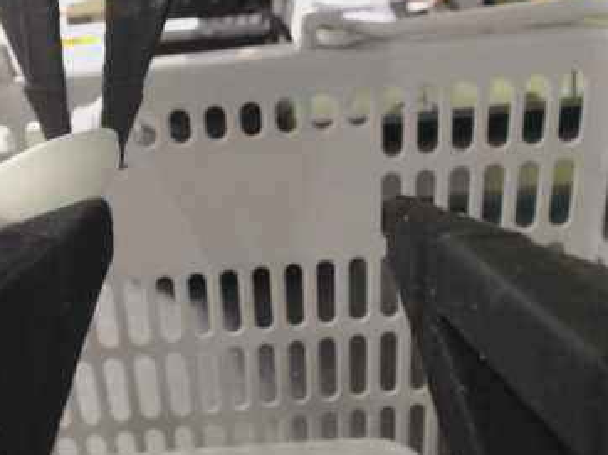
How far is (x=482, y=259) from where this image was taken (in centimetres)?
11.7

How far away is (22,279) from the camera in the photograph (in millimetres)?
110

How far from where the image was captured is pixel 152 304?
0.387 m

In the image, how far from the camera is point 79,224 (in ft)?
0.440

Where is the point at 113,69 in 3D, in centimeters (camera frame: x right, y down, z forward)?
(-4.5, -3.7, 25.5)

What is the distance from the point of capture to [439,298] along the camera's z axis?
129mm

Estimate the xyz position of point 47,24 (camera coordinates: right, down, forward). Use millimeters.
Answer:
(-62, -50, 261)

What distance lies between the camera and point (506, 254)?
4.73 inches

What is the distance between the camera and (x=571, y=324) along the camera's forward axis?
9.6 cm

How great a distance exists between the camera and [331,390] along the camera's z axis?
1.308 feet

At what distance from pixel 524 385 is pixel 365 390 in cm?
31.2

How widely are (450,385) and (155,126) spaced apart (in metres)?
0.251

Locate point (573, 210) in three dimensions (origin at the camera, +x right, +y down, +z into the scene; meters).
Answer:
(0.098, -0.006, 0.405)

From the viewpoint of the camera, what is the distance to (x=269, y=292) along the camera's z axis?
0.375 m
